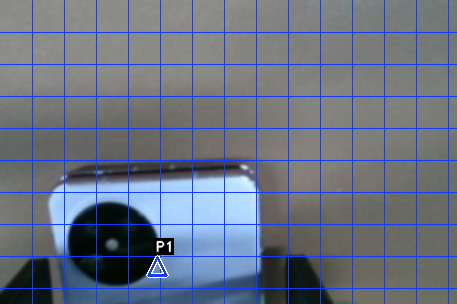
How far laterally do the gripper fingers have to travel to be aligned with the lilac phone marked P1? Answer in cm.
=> 0.2 cm left.
